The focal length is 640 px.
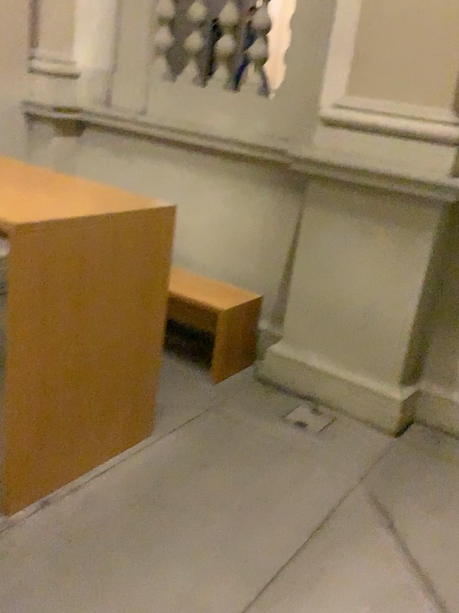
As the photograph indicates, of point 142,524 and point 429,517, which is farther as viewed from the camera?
point 429,517

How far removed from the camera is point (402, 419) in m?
3.29

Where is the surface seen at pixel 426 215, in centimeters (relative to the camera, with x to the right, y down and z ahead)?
(95, -44, 307)

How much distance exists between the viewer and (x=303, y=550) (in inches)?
94.0

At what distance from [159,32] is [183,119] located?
62 centimetres

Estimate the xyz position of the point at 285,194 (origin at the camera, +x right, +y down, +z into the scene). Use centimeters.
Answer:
(32, -65, 365)

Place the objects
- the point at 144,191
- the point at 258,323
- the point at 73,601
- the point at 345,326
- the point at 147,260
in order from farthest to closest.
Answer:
1. the point at 144,191
2. the point at 258,323
3. the point at 345,326
4. the point at 147,260
5. the point at 73,601

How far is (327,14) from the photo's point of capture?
11.3ft

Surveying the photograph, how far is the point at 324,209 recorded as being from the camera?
10.8 ft

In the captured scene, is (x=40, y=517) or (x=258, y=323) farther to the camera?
(x=258, y=323)

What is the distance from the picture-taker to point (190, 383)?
11.7 ft

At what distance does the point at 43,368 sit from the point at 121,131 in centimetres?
237

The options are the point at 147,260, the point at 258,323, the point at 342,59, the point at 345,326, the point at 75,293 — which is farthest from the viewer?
the point at 258,323

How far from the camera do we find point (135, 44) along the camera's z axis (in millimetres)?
4270

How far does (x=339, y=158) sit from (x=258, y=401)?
1.35m

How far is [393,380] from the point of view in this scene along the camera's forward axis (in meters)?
3.24

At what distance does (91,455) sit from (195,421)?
652mm

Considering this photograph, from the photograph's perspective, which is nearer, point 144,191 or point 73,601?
point 73,601

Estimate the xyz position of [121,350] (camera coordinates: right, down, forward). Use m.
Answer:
(-0.44, 0.18, 2.62)

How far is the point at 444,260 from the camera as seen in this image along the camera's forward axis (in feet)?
10.4

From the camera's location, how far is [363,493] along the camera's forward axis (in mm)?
2786

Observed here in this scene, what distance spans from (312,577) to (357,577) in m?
0.16

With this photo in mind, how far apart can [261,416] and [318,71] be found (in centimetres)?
192
